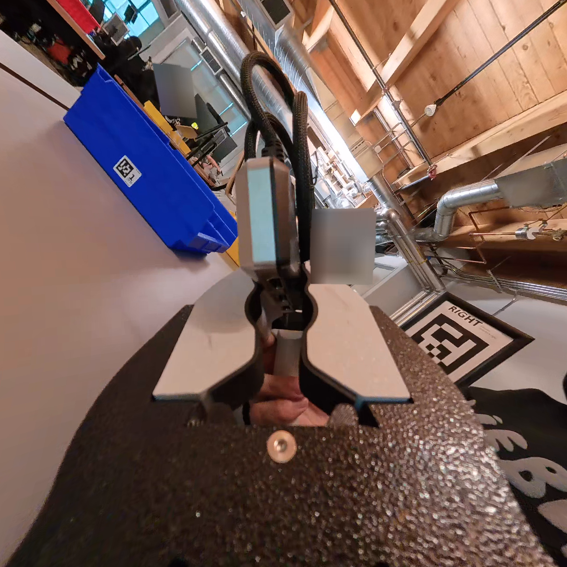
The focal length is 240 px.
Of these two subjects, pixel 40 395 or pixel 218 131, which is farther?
pixel 218 131

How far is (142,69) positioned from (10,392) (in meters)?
4.233

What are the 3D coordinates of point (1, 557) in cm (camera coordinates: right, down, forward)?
(-9.3, 9.1, 7.9)

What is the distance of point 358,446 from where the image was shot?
4.9 cm

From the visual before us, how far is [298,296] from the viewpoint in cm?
12.1

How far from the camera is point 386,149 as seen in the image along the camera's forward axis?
155.95 inches

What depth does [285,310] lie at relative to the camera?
12.9cm

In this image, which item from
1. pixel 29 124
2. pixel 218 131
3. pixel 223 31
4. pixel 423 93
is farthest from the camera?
pixel 223 31

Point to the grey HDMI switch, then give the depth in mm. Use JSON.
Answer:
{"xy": [264, 214], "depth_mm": 83}

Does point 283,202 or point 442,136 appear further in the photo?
point 442,136

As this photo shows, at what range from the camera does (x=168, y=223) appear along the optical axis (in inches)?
14.98

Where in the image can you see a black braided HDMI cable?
(299, 128)

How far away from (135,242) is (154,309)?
0.390 ft

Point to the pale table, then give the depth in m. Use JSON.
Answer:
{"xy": [61, 276], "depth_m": 0.175}

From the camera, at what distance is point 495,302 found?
10.308 feet

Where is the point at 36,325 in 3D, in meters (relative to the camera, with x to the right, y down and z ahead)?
(-0.143, 0.025, 0.138)

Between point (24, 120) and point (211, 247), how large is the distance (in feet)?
0.931

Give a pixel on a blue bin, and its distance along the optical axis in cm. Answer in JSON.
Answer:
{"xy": [147, 172], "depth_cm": 37.2}

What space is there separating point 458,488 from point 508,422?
360 mm

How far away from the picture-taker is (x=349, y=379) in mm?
67

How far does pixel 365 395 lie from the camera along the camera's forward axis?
0.062 meters
